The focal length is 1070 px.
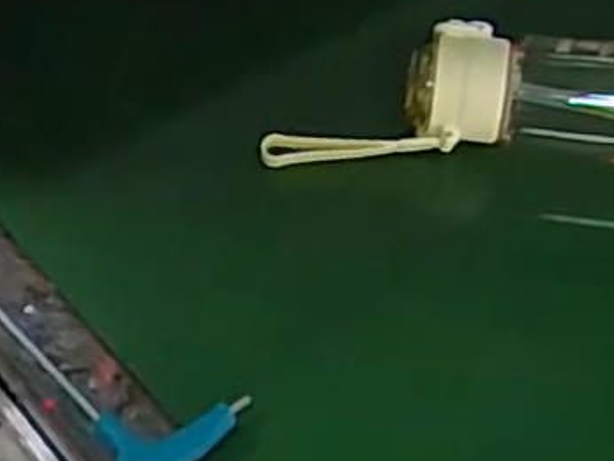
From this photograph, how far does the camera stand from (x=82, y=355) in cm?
59.8

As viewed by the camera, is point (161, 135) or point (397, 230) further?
point (161, 135)

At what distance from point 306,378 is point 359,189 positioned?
15.0 cm

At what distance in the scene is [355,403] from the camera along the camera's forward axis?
2.556 feet

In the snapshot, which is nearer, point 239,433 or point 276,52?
point 239,433

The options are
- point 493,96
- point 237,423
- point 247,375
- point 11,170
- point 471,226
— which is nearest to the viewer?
point 237,423

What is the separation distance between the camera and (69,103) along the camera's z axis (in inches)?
37.93

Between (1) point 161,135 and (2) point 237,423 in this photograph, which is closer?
(2) point 237,423

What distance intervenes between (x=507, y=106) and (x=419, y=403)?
21.1 centimetres

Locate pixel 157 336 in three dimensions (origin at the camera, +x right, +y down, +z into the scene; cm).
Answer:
(-12.8, 9.1, 90.6)

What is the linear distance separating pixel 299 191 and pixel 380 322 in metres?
0.138

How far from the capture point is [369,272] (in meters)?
0.809

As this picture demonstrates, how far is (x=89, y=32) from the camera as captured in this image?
38.01 inches

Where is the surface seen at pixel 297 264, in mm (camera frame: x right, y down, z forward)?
(-8, 27, 854)

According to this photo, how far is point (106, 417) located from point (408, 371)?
27.2 cm

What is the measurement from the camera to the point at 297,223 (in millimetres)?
860

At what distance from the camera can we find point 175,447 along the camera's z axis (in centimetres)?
54.5

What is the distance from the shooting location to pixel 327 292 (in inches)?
32.65

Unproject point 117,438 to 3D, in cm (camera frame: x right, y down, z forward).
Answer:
(-9.8, 10.8, 54.5)

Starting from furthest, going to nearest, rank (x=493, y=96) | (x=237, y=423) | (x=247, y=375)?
(x=247, y=375) → (x=493, y=96) → (x=237, y=423)

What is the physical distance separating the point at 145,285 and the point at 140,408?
34.4 cm

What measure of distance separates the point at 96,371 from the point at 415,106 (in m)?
0.266

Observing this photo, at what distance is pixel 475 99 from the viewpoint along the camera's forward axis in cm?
67.2
